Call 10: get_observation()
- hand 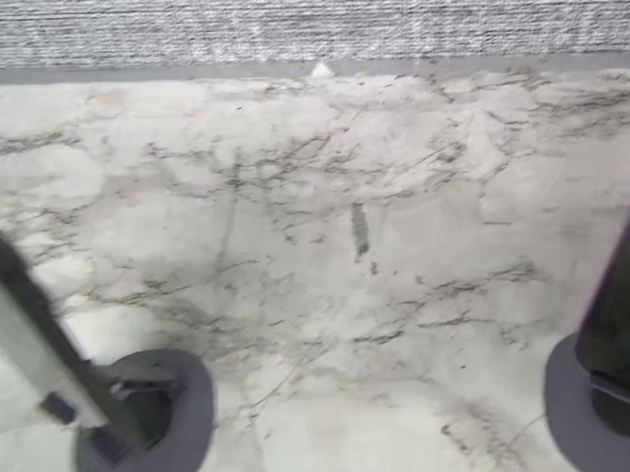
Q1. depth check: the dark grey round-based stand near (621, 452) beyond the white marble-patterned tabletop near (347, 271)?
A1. No.

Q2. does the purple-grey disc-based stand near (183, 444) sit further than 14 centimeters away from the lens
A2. Yes.

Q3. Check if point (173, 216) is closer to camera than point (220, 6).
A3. Yes.

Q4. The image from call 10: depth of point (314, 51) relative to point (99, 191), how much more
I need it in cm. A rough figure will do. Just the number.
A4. 7

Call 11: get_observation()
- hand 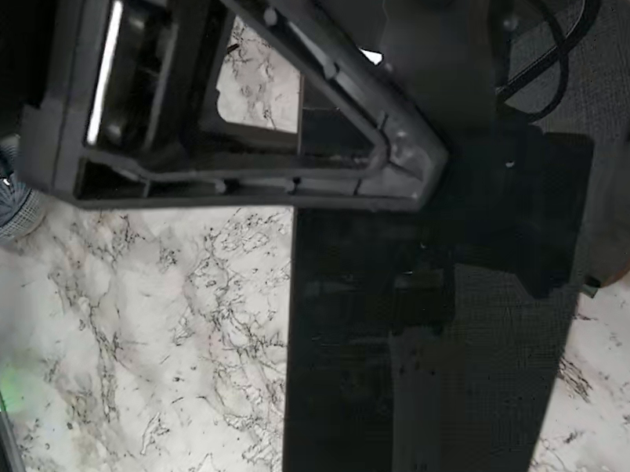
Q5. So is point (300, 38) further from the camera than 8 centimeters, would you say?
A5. Yes.

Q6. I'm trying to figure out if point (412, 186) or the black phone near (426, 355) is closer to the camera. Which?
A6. point (412, 186)

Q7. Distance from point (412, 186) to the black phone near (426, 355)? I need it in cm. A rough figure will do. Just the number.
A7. 5

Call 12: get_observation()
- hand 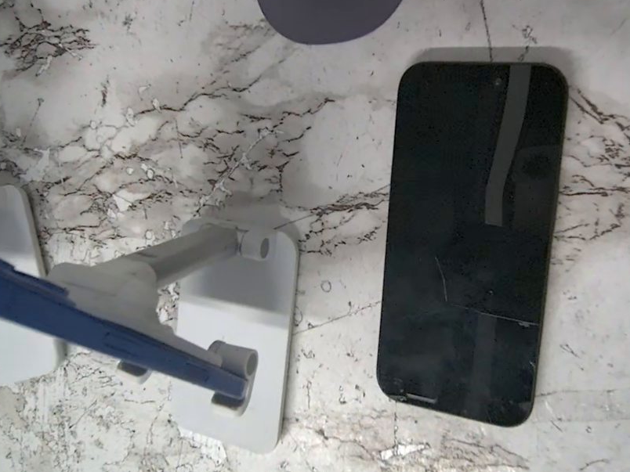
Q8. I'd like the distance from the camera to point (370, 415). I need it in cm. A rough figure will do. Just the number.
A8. 26

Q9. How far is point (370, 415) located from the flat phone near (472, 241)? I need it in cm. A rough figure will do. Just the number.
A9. 10

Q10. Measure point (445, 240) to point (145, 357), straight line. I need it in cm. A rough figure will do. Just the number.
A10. 13

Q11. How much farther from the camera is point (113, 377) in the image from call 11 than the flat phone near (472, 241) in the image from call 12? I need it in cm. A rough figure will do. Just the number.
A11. 24

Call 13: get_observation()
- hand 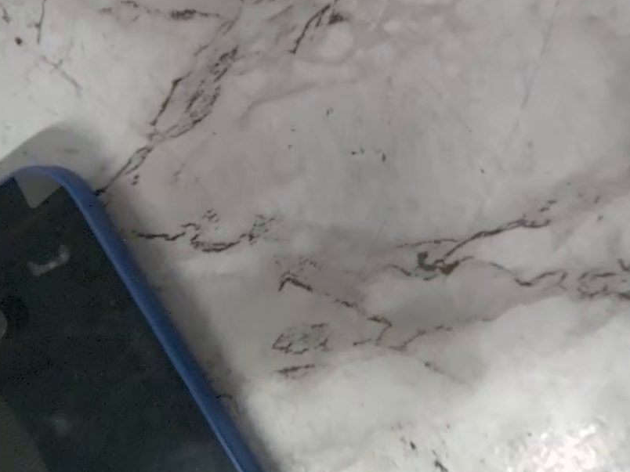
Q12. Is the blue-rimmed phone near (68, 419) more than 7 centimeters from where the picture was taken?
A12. Yes.

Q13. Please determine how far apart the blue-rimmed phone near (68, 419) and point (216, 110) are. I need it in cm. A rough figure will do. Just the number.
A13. 8

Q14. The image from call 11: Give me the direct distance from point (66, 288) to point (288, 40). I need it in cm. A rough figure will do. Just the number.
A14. 47

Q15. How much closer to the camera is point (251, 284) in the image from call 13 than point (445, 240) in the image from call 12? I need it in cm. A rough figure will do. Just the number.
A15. 10

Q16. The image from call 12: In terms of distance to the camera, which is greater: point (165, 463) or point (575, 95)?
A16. point (165, 463)

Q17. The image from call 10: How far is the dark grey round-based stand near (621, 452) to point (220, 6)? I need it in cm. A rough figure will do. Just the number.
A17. 43

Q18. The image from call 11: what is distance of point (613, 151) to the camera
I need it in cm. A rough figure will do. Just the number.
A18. 11

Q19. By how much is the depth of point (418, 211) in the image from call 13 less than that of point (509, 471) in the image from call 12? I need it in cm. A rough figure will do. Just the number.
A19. 12

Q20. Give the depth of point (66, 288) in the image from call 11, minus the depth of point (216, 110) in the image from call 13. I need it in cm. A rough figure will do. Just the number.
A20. 39

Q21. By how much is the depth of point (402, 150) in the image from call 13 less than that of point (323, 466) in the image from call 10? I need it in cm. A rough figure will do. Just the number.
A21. 17

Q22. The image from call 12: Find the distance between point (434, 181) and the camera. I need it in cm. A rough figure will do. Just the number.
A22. 23

